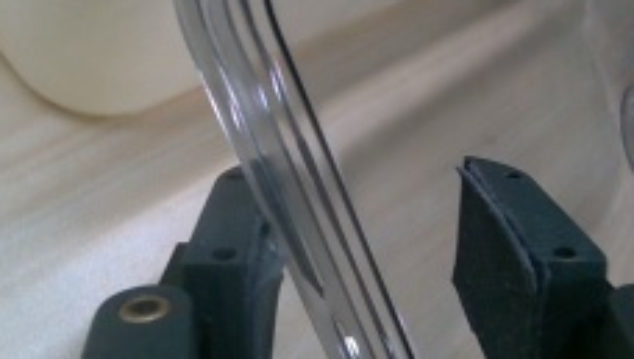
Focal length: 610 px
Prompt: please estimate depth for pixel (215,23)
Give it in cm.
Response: 8.3cm

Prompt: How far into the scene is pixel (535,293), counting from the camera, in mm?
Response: 74mm

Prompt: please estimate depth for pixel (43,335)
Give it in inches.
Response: 5.5in

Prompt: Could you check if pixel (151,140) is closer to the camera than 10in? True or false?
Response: true

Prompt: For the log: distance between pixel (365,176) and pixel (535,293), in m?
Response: 0.131m

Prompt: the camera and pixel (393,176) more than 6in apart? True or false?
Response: true

